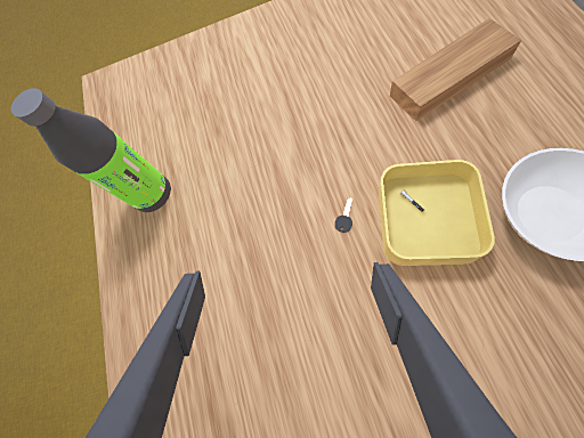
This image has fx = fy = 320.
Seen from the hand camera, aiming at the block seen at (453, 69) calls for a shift up.
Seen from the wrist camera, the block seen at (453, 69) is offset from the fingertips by 9 in to the right.
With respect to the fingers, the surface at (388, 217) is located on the right.
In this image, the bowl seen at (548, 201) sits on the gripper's right.
